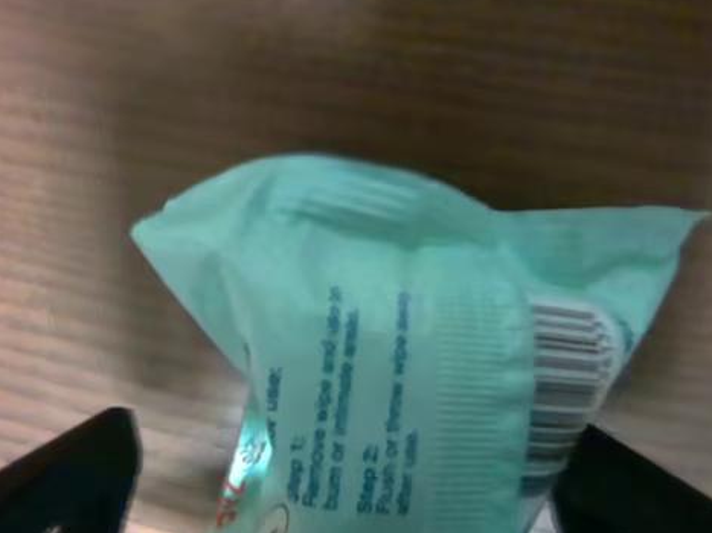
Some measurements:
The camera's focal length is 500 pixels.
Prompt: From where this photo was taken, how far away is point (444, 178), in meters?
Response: 0.090

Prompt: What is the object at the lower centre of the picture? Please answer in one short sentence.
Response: It is a sealed packet containing a wipe.

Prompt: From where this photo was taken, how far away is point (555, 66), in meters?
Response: 0.083

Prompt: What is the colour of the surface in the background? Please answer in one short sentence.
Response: The surface in the background is brown.

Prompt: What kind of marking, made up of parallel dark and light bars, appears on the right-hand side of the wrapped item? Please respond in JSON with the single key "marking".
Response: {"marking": "barcode"}

